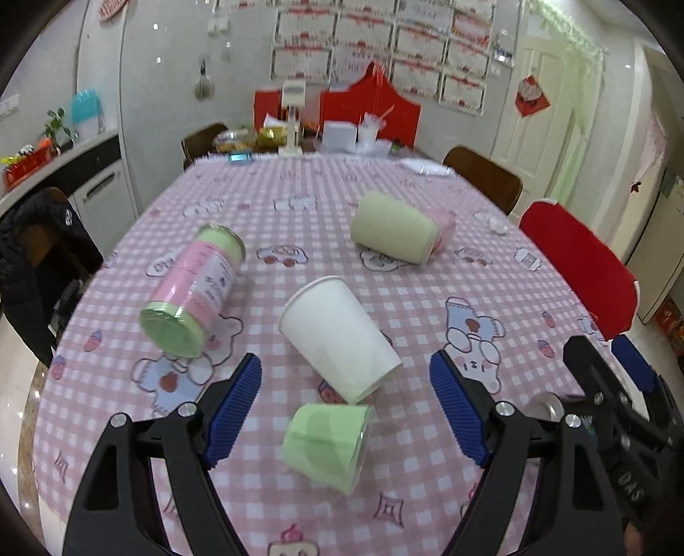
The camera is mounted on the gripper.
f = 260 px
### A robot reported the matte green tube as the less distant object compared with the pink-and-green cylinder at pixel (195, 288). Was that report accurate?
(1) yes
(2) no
(2)

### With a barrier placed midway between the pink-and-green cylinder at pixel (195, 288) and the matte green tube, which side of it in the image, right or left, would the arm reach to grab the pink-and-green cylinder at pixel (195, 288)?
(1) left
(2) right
(1)

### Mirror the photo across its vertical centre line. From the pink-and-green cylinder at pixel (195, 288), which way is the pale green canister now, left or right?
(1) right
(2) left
(2)

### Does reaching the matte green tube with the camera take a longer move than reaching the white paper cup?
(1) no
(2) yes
(2)

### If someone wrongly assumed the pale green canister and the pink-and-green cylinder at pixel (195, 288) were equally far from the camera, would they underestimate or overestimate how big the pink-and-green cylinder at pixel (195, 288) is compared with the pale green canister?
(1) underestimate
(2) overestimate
(1)

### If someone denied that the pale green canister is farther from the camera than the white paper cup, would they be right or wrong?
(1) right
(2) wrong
(1)

